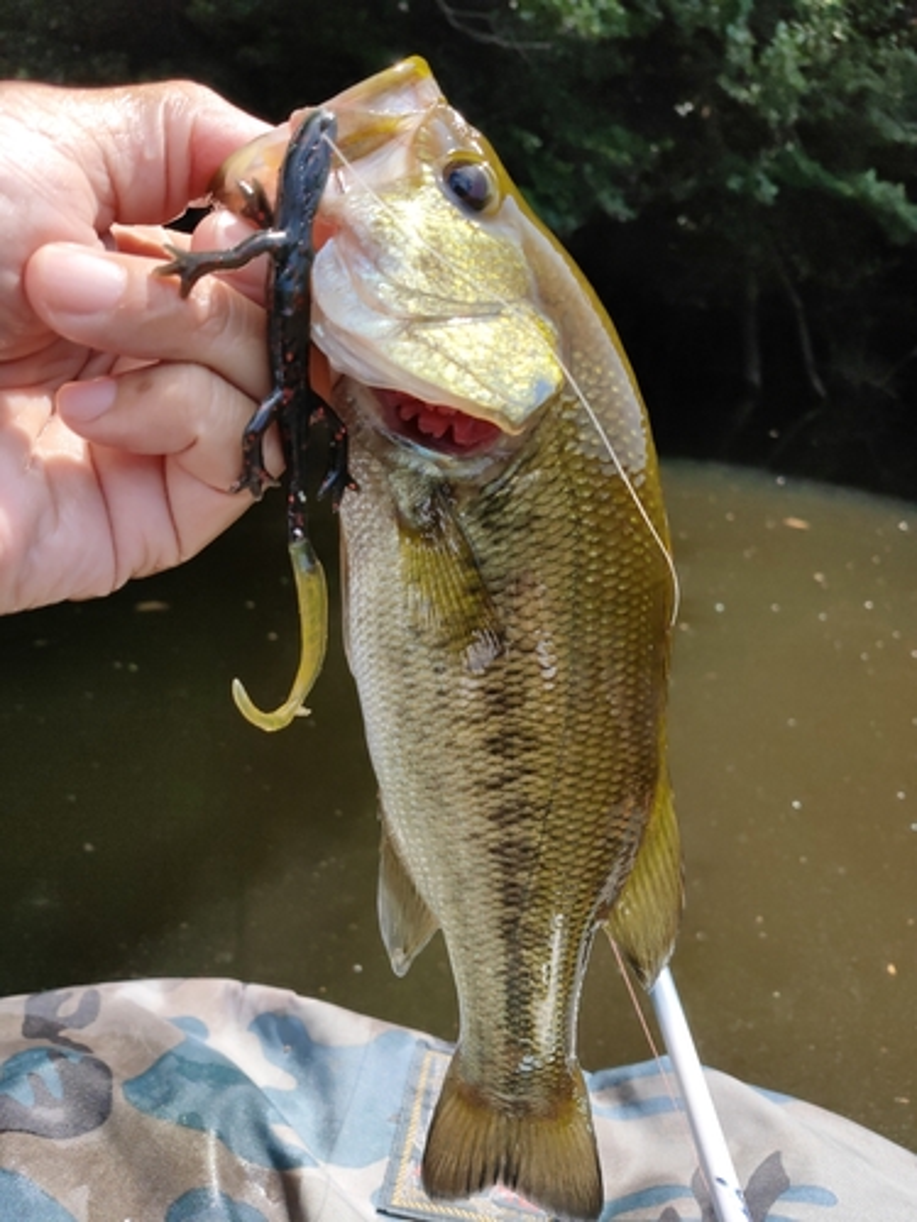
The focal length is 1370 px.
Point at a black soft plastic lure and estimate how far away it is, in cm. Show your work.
Position in the image: (284, 375)
Opposite edges: (289, 722), (304, 120)
Span in pixels = √((304 − 289)² + (722 − 120)²) = 602 px
Real span ≈ 12.5 cm
Depth = focal length × real span / span in pixels = 1370 × 12.5 / 602 = 28.4 cm
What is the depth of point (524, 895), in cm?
35.5
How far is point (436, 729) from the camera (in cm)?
33.2
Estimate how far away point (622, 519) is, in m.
0.32
